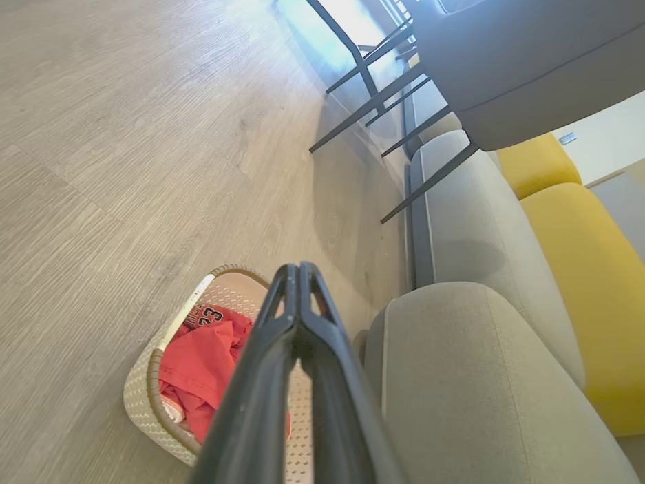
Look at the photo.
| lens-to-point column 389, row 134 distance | 181.6 cm |
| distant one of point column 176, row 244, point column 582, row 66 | point column 582, row 66 |
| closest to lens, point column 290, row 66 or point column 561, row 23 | point column 561, row 23 |
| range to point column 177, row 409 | 42.3 cm |
